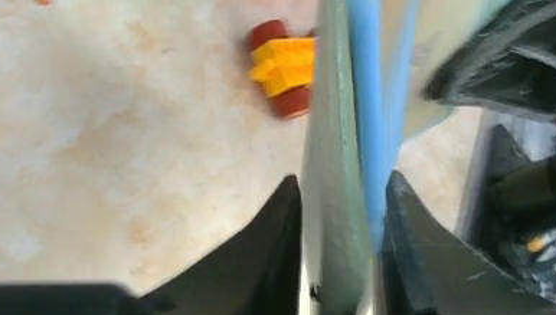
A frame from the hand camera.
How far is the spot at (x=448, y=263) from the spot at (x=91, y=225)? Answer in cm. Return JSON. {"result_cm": 23.5}
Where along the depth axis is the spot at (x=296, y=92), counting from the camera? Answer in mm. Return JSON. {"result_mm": 401}
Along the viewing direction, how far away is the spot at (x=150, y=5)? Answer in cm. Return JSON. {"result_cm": 36.8}
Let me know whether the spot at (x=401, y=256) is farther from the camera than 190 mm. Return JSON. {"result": false}
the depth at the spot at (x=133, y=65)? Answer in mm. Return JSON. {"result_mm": 344}
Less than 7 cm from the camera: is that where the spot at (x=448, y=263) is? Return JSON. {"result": false}
